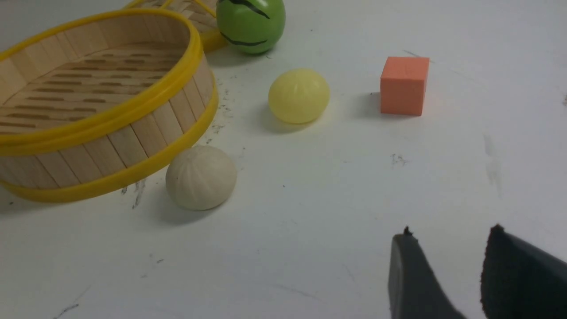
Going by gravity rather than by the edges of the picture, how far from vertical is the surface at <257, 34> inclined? about 13°
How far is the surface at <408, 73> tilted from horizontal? about 2°
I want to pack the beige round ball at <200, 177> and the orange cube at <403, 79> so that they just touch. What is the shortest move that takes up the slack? about 0.136 metres
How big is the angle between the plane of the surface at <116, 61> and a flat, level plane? about 2°
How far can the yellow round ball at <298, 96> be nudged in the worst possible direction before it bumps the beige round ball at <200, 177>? about 0.068 metres
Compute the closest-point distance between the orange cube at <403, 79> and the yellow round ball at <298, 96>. about 0.045 metres
